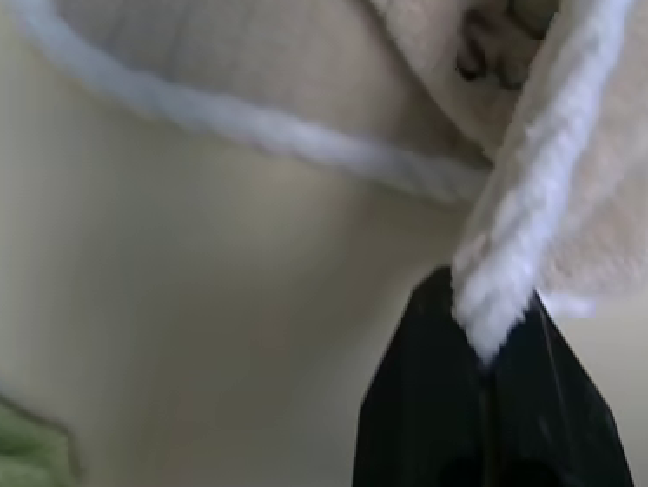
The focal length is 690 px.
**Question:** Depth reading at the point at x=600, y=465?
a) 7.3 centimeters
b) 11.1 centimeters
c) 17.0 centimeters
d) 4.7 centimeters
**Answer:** a

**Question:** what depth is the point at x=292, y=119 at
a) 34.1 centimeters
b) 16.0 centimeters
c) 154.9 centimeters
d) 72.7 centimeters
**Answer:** b

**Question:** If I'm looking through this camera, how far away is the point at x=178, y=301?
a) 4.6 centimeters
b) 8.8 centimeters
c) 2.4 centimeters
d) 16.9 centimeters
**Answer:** d

